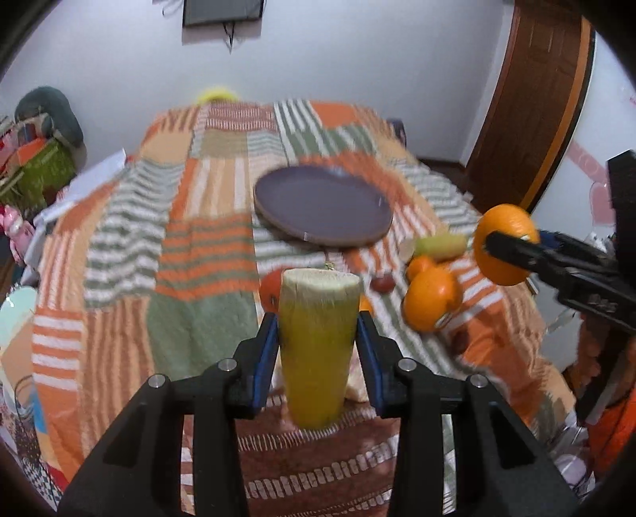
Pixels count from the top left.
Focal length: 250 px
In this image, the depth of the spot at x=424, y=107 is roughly 57.2 in.
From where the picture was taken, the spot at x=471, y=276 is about 11.3 in away.
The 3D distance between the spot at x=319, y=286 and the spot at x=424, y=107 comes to 75.7 in.
